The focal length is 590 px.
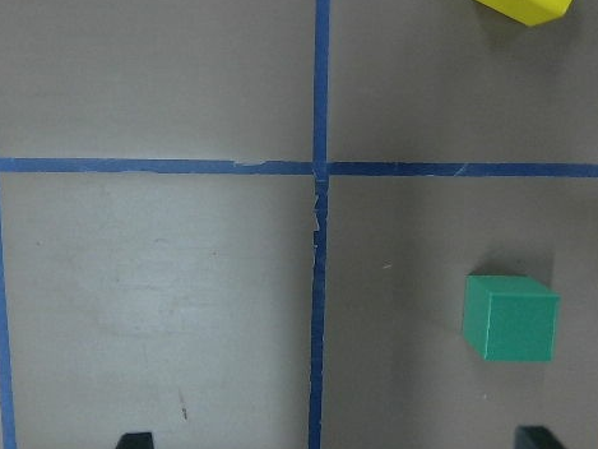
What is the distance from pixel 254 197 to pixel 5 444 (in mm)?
280

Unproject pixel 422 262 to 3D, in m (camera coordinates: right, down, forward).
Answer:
(0.094, 0.029, 0.450)

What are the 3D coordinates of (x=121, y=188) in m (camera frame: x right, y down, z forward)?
(-0.130, -0.027, 0.430)

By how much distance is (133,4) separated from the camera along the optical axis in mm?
408

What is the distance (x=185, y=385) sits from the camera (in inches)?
18.09

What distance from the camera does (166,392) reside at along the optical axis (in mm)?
460

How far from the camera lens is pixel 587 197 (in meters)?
0.45

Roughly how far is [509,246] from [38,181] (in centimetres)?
35.2

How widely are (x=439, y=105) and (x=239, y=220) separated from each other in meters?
0.17

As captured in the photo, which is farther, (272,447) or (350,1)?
(272,447)

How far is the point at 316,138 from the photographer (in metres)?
0.43

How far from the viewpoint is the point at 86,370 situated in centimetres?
45.4

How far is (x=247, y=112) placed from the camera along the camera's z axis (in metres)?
0.42

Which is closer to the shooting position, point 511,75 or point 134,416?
point 511,75

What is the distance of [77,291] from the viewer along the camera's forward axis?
0.44 m

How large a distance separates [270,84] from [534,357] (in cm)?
26.6

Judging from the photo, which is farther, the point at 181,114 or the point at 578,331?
the point at 578,331

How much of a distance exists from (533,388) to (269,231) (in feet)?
0.80

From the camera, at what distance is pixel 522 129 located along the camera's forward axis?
1.431ft

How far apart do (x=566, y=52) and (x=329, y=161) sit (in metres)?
0.18

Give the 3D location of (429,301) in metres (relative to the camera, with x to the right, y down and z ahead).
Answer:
(0.100, 0.059, 0.456)
